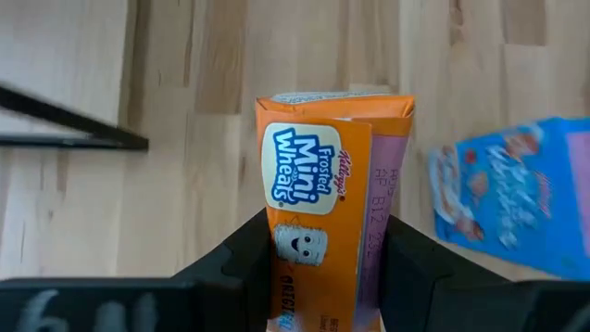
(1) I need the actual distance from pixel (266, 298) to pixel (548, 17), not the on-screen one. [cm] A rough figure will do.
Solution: 32 cm
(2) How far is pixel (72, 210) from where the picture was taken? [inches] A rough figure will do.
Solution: 9 in
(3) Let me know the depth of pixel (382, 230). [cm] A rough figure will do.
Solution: 7 cm
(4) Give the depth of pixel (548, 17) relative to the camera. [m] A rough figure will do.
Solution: 0.25 m
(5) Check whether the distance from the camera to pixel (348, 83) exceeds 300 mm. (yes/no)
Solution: no
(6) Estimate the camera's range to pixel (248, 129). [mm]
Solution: 233 mm
